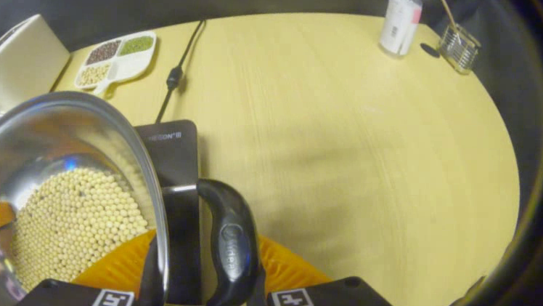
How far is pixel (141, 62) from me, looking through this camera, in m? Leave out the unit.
0.316
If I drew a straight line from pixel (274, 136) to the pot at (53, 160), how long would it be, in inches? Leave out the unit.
10.1
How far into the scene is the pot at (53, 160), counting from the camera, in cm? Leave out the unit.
16.2
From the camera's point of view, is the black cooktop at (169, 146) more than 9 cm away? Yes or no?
Yes
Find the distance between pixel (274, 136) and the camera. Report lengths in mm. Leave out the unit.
279
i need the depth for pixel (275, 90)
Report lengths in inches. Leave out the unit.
12.5
